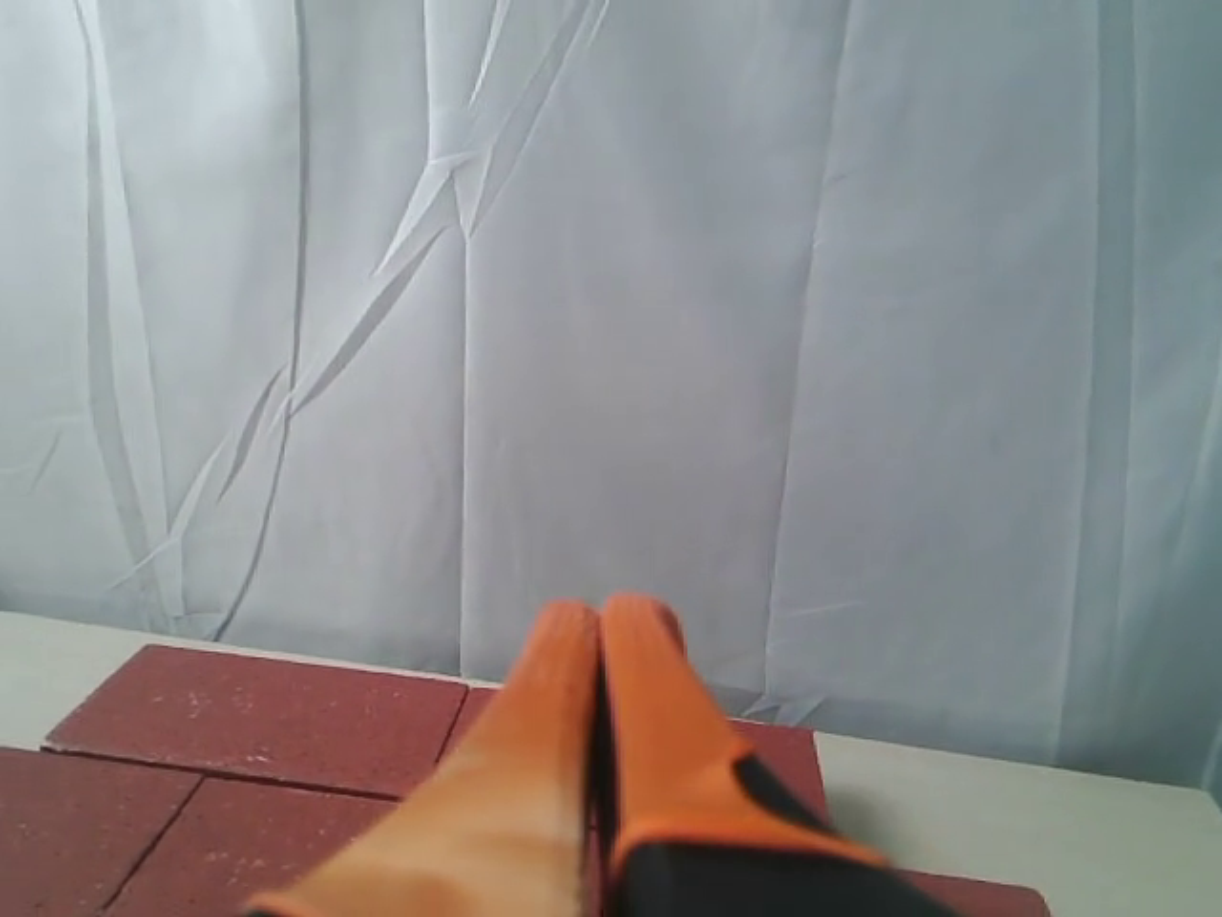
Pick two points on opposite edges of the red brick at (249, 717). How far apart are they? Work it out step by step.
Physical size ~ 23.2 cm
Edge pixels: (92, 697), (443, 742)
Size in pixels = sqrt((443 - 92)**2 + (742 - 697)**2) = 354 px
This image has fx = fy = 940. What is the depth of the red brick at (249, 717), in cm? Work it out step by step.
Depth = focal length * physical size / size in pixels = 940 * 23.2 / 354 = 61.6 cm
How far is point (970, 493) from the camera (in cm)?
66.3
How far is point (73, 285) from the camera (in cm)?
73.6
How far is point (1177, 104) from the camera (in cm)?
57.5
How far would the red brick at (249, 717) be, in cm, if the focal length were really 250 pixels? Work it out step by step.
Depth = focal length * physical size / size in pixels = 250 * 23.2 / 354 = 16.4 cm
